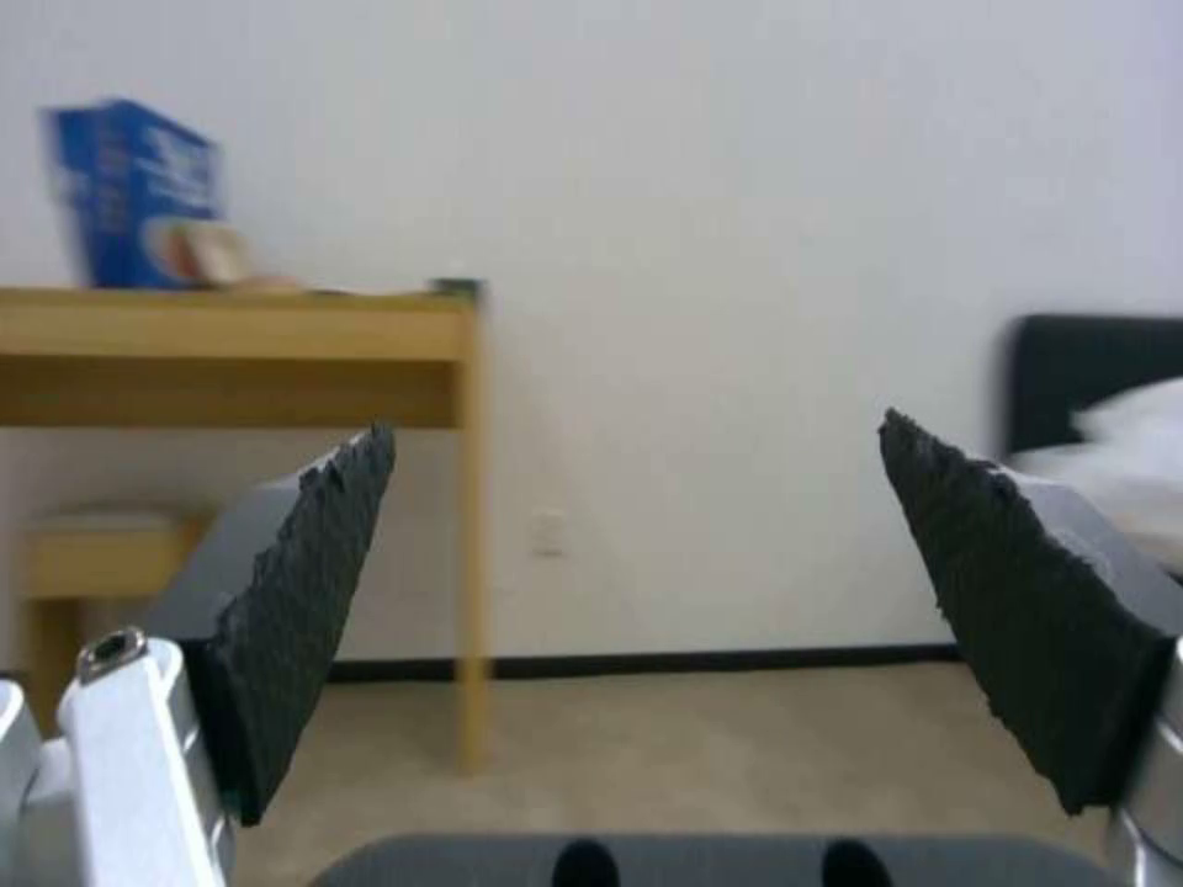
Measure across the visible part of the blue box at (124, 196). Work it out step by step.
True size ≈ 34.3 cm
Edge pixels: (64, 206), (217, 182)
Size in pixels = √((217 − 64)² + (206 − 182)²) = 155 px
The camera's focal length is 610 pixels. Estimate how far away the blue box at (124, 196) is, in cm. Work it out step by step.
Distance from the camera = focal length × true size ÷ size in pixels = 610 × 34.3 ÷ 155 = 135.0 cm
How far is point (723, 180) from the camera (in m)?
1.84
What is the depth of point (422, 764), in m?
1.35
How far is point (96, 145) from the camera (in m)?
1.27
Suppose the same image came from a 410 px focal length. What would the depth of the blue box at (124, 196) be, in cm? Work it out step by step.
Distance from the camera = focal length × true size ÷ size in pixels = 410 × 34.3 ÷ 155 = 90.7 cm
